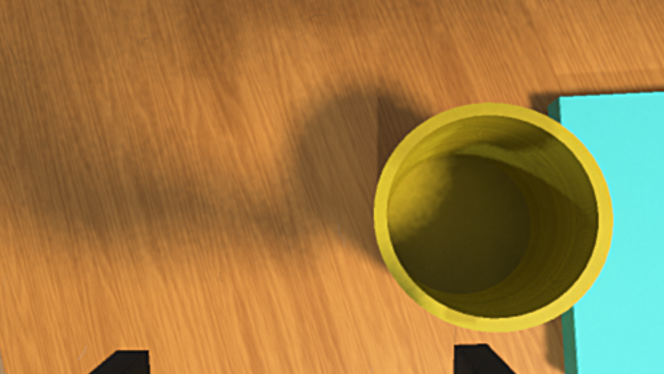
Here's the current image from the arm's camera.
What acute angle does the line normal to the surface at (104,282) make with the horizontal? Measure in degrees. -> 90
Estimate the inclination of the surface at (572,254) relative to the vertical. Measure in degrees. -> 0
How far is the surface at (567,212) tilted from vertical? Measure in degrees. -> 0
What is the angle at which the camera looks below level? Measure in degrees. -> 80
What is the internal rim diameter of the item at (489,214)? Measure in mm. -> 75
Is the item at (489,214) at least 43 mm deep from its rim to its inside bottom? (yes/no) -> yes
